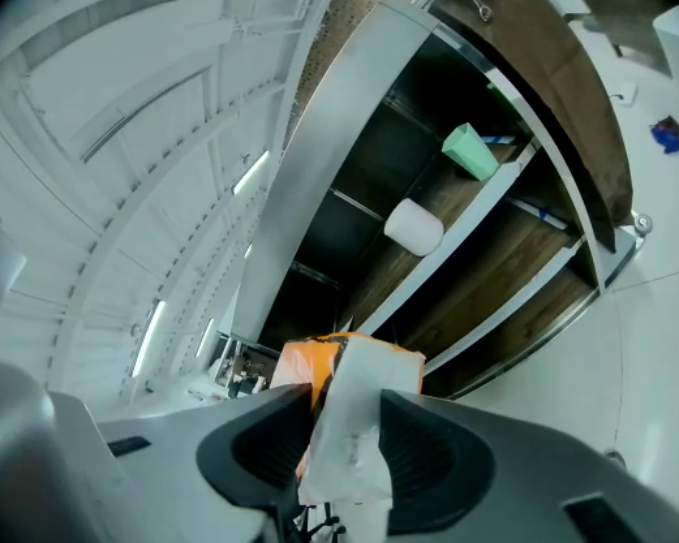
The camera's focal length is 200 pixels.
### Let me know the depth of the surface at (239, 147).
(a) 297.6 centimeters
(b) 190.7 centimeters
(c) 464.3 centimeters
a

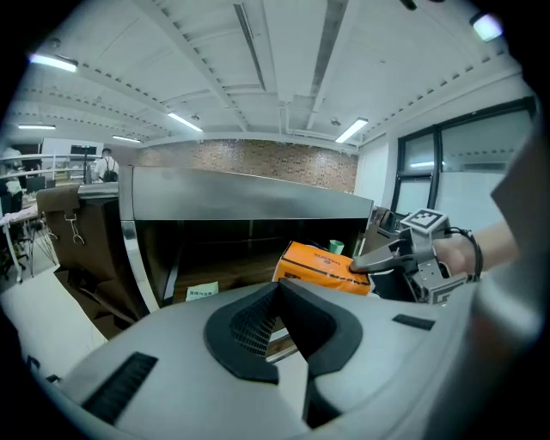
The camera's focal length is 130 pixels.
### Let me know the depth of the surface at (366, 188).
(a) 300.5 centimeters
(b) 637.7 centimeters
a

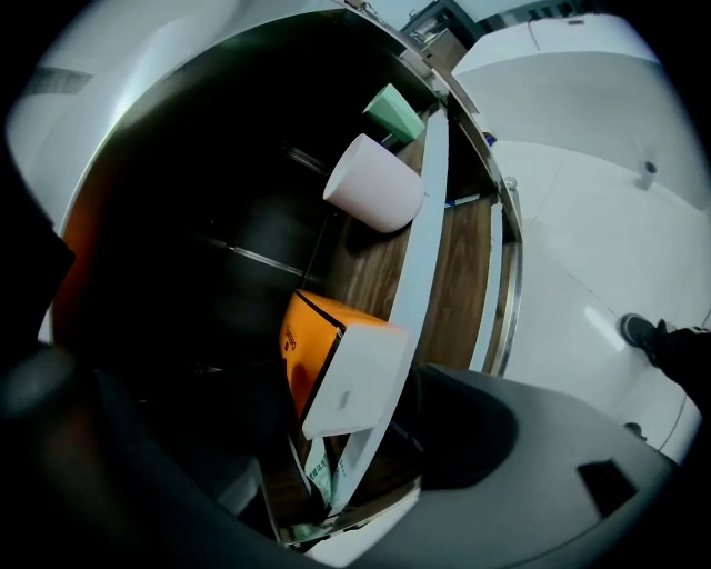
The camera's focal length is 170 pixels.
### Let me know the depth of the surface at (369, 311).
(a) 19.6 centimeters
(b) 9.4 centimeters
a

